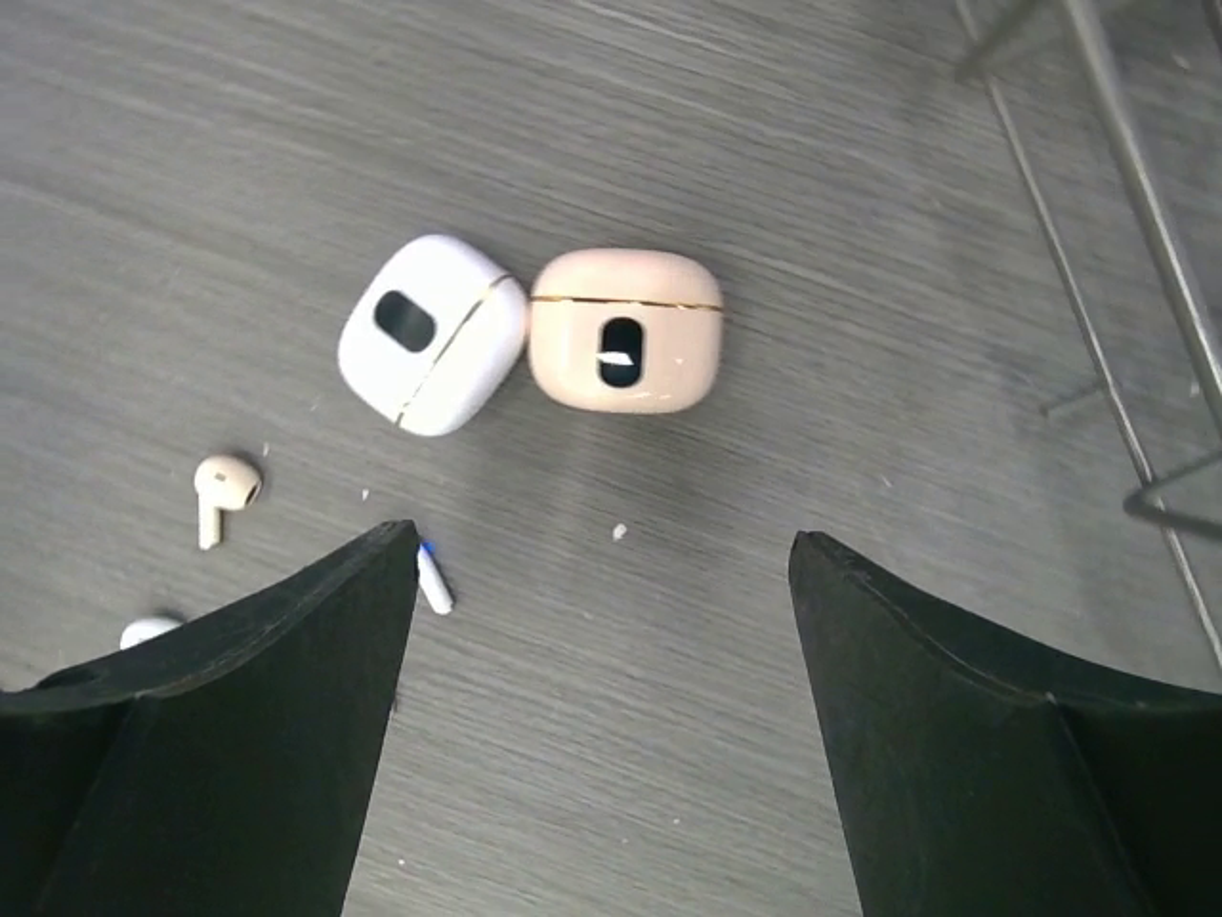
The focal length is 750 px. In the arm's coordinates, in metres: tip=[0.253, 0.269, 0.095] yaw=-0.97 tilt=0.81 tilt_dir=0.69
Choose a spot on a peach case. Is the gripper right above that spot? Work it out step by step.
Peach case: at (627, 329)
Where the gripper would land: (627, 498)
Error right in the picture ≈ 0.002 m
Error up in the picture ≈ 0.049 m
Picture right, in the arm's axes = (cos(yaw), sin(yaw)) = (cos(-0.97), sin(-0.97)) = (0.565, -0.825)
Picture up, in the arm's axes = (-sin(yaw), cos(yaw)) = (0.825, 0.565)
Move = error right × picture right + error up × picture up = 0.002 × (0.565, -0.825) + 0.049 × (0.825, 0.565) = (0.042, 0.026) m
New position = tip + move = (0.253, 0.269) + (0.042, 0.026) = (0.295, 0.295) m
Length of the move = √(0.042² + 0.026²) = 0.049 m
Lined up (within 0.02 m)? 0.049 ≥ 0.02, so no
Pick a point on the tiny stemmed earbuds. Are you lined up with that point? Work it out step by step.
Tiny stemmed earbuds: at (224, 491)
Where the gripper would land: (627, 498)
Error right in the picture ≈ -0.120 m
Error up in the picture ≈ 0.001 m
Picture right, in the arm's axes = (cos(yaw), sin(yaw)) = (cos(-0.97), sin(-0.97)) = (0.565, -0.825)
Picture up, in the arm's axes = (-sin(yaw), cos(yaw)) = (0.825, 0.565)
Move = error right × picture right + error up × picture up = -0.120 × (0.565, -0.825) + 0.001 × (0.825, 0.565) = (-0.067, 0.100) m
New position = tip + move = (0.253, 0.269) + (-0.067, 0.100) = (0.186, 0.369) m
Length of the move = √((-0.067)² + 0.100²) = 0.120 m
Lined up (within 0.02 m)? 0.120 ≥ 0.02, so no
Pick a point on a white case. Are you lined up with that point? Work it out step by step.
White case: at (432, 333)
Where the gripper would land: (627, 498)
Error right in the picture ≈ -0.051 m
Error up in the picture ≈ 0.047 m
Picture right, in the arm's axes = (cos(yaw), sin(yaw)) = (cos(-0.97), sin(-0.97)) = (0.565, -0.825)
Picture up, in the arm's axes = (-sin(yaw), cos(yaw)) = (0.825, 0.565)
Move = error right × picture right + error up × picture up = -0.051 × (0.565, -0.825) + 0.047 × (0.825, 0.565) = (0.010, 0.069) m
New position = tip + move = (0.253, 0.269) + (0.010, 0.069) = (0.263, 0.338) m
Length of the move = √(0.010² + 0.069²) = 0.070 m
Lined up (within 0.02 m)? 0.070 ≥ 0.02, so no
